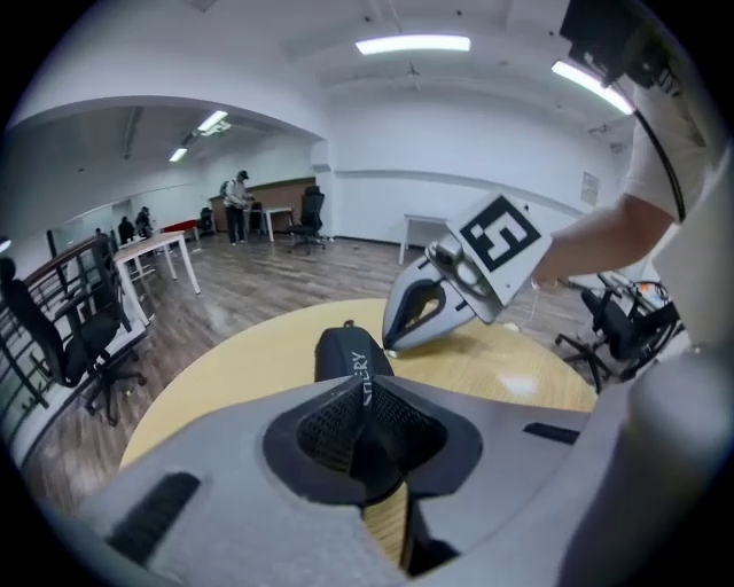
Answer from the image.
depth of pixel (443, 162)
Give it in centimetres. Estimated at 246 cm.
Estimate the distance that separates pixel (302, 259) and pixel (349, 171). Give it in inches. 84 in
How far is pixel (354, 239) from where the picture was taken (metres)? About 3.77 m.
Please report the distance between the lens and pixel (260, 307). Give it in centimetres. The camera is 144 cm from pixel (260, 307).
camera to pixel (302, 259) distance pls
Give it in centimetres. Depth: 258 cm.
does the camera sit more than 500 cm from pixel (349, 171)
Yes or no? No.
